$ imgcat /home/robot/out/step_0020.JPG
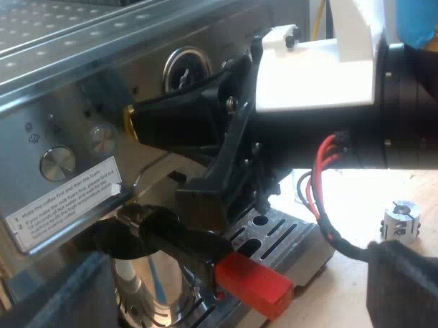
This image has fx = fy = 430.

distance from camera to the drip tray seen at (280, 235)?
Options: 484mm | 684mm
484mm

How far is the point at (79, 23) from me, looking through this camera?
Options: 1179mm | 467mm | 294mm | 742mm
294mm

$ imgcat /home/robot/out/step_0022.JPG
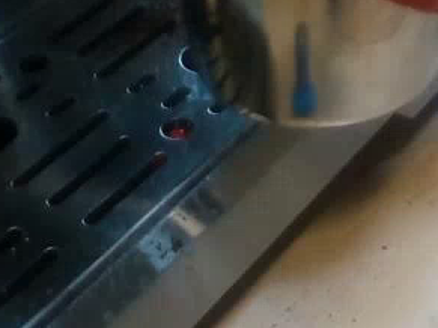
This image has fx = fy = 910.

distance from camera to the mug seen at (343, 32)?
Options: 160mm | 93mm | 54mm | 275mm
160mm

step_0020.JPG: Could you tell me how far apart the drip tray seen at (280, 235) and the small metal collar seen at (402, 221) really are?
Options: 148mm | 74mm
148mm

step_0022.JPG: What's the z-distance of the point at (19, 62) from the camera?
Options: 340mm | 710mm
340mm

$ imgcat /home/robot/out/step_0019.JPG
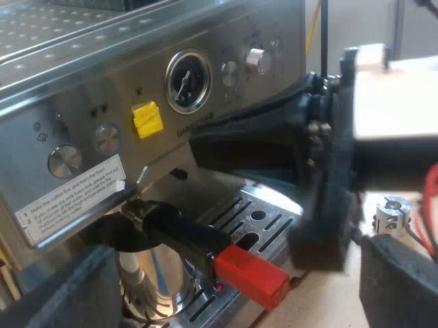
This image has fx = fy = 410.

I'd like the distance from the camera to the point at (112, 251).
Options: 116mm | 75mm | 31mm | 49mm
116mm

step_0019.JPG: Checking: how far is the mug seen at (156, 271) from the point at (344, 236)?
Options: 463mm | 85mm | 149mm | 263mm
263mm

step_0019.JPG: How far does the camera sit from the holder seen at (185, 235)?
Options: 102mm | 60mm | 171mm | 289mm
289mm

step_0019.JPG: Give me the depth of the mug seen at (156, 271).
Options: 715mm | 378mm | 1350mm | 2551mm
378mm

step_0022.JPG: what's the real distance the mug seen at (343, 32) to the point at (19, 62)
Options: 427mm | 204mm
204mm

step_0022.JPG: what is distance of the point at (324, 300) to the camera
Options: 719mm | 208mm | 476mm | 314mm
314mm

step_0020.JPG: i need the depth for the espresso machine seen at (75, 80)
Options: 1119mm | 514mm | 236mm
236mm

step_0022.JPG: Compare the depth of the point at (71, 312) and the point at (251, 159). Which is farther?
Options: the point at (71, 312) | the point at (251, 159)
the point at (251, 159)

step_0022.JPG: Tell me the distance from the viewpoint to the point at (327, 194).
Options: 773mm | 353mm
353mm

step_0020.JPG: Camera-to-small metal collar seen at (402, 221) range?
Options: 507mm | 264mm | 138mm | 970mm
507mm

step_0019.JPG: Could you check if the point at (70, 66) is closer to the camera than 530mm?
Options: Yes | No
Yes

